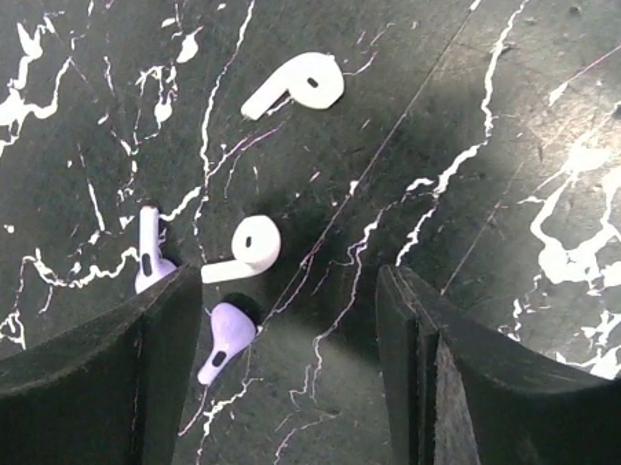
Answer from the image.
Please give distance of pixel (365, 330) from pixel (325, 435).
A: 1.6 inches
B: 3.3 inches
A
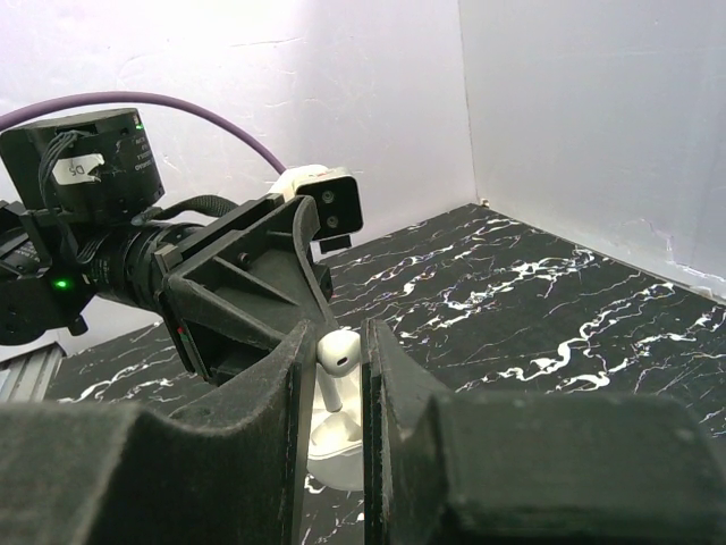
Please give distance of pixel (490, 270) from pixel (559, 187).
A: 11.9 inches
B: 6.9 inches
B
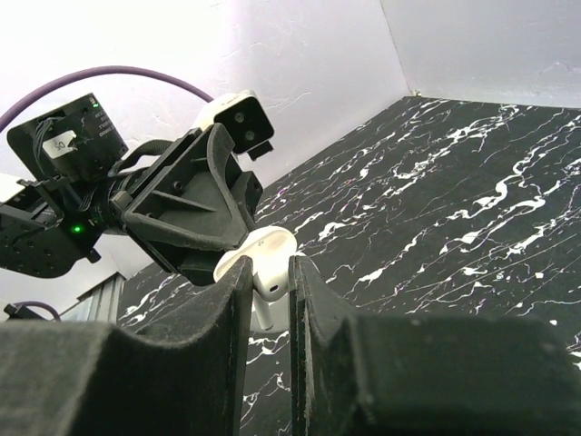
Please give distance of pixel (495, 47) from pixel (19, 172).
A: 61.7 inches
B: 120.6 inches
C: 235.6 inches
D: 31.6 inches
D
